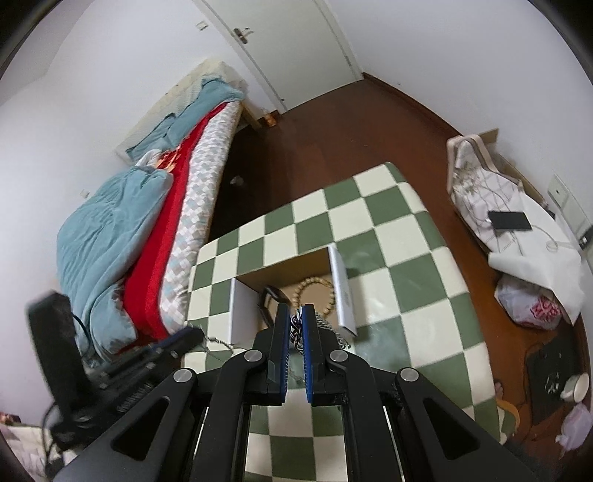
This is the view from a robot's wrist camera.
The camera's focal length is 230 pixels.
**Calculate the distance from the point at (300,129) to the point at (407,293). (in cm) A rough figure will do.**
172 centimeters

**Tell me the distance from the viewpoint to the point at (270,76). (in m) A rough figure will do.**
1.68 meters

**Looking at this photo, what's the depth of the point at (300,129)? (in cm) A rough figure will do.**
166 centimeters

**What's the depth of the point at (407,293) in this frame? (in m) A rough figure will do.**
0.30 meters

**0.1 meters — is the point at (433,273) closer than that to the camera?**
no

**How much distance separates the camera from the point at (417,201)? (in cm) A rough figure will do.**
37 centimeters

